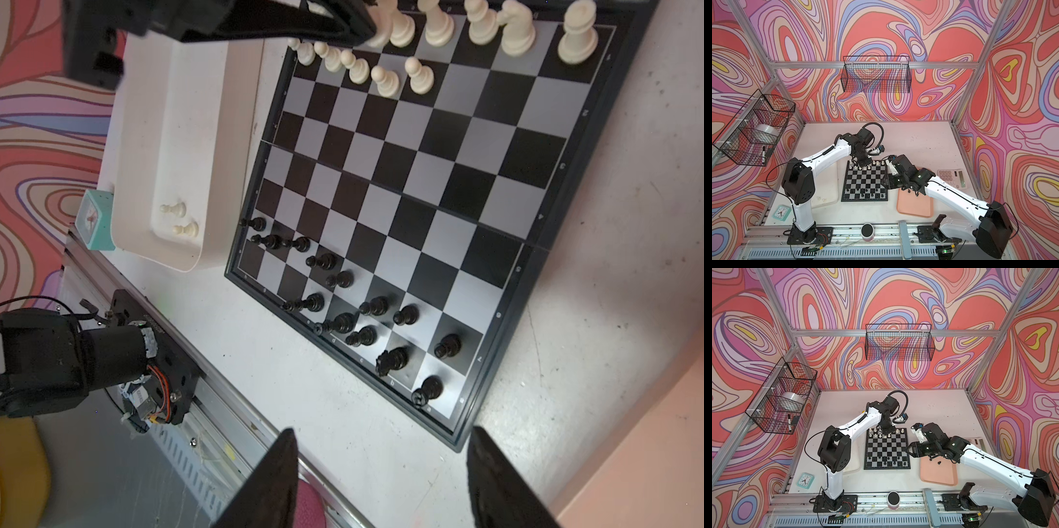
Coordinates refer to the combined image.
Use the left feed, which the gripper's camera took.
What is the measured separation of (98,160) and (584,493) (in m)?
0.75

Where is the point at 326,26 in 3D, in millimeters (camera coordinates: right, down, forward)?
(-10, -96, 141)

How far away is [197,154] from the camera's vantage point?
0.39m

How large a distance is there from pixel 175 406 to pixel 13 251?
1.342 ft

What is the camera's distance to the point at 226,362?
0.36 meters

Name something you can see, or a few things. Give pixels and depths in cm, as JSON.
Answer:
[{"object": "whitish tray", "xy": [191, 120], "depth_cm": 39.7}]

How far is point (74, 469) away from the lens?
0.55 meters

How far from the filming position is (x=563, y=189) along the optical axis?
6.50 inches

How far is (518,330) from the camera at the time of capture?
195 mm

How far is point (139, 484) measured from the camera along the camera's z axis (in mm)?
440

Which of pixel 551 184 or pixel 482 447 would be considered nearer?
pixel 482 447

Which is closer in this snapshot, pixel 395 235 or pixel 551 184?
pixel 551 184

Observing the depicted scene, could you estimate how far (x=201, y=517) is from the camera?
36.5 centimetres

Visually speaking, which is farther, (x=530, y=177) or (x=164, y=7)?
(x=530, y=177)

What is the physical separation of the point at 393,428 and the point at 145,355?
1.035ft

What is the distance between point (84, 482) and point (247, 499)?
2.113 feet

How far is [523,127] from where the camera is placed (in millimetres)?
177

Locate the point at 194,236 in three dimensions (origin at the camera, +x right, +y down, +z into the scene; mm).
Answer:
(-175, -30, 386)
